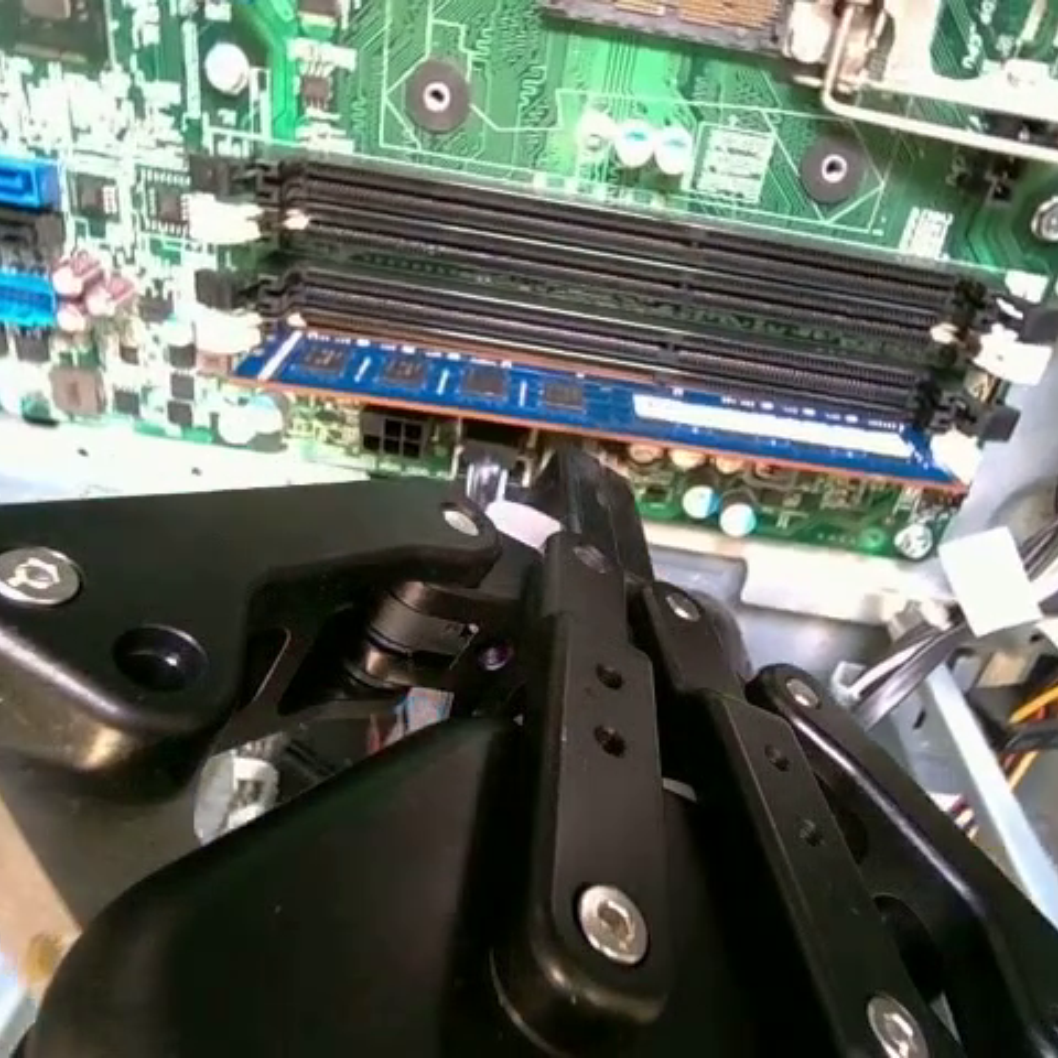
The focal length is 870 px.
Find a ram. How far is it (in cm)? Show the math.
Position in the image: (605, 411)
Edge pixels: (250, 353), (932, 456)
Size in the image = √((932 − 250)² + (456 − 353)²) = 690 px
True size ≈ 13.2 cm
Distance = focal length × true size ÷ size in the image = 870 × 13.2 ÷ 690 = 16.6 cm
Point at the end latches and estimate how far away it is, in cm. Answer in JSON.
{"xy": [977, 411], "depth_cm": 16.7}
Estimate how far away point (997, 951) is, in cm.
8.4
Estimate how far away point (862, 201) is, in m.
0.167
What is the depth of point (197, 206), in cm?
15.7
